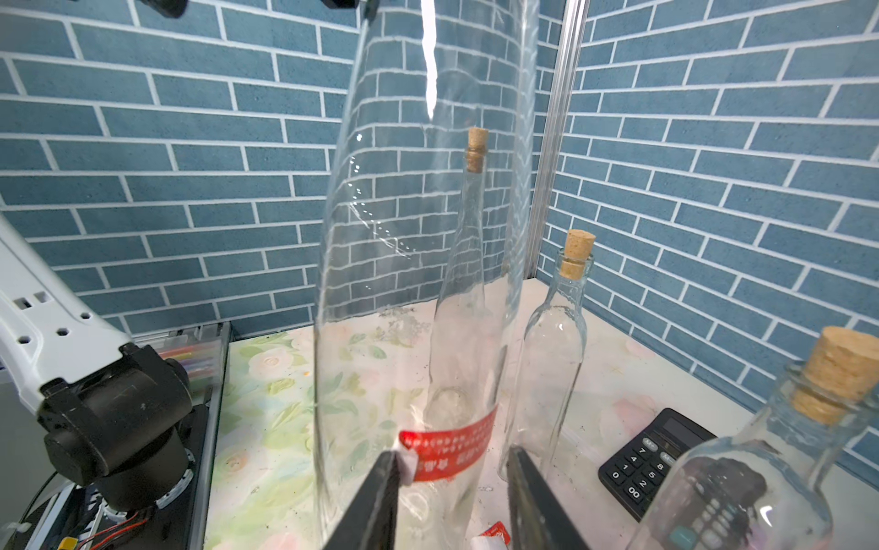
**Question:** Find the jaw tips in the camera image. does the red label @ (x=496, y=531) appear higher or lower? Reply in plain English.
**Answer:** The red label @ (x=496, y=531) is lower in the camera image.

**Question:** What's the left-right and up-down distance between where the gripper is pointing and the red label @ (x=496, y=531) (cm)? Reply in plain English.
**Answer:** To face the red label @ (x=496, y=531) head-on, the hand should translate 5.1 cm right and 26.2 cm down.

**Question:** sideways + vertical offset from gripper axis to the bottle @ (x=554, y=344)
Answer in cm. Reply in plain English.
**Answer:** In the gripper's frame, pointing the fingers straight at the bottle @ (x=554, y=344) calls for a shift of 9.8 cm right and 8.2 cm down.

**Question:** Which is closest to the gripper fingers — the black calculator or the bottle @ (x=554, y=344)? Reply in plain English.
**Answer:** Considering the black calculator and the bottle @ (x=554, y=344), the one nearest the gripper tips turns out to be the bottle.

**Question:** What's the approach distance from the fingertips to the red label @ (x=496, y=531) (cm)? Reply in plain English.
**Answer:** The fingertips would come level with the red label @ (x=496, y=531) after a forward move of 11.5 cm.

